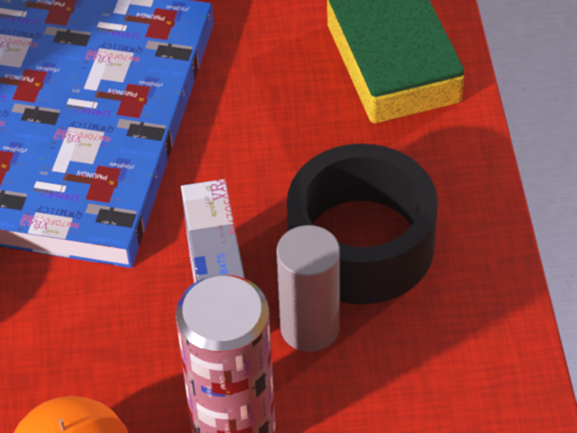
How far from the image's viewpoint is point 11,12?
1234mm

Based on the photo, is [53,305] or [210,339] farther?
[53,305]

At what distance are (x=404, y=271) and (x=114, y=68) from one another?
0.280 meters

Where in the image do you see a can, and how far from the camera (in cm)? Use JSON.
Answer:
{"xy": [226, 355], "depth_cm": 91.7}

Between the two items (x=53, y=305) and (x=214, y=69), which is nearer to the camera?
(x=53, y=305)

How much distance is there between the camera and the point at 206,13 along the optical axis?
4.029 feet

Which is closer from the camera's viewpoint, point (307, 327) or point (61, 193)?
point (307, 327)

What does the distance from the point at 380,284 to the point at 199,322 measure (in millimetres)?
188

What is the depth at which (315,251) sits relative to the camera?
1.008 meters

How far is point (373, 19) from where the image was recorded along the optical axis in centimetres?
120.1

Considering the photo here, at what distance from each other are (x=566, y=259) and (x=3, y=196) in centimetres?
125.3

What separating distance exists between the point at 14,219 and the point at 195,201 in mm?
143

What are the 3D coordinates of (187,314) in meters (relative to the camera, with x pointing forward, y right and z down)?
(0.924, -0.058, 0.056)

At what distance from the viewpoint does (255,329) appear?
0.919 m

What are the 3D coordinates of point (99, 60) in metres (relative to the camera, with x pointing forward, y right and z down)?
(1.200, -0.139, -0.115)

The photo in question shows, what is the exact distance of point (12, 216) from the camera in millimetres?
1113

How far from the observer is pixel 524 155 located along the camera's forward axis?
7.703 ft

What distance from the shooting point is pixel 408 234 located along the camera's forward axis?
41.83 inches
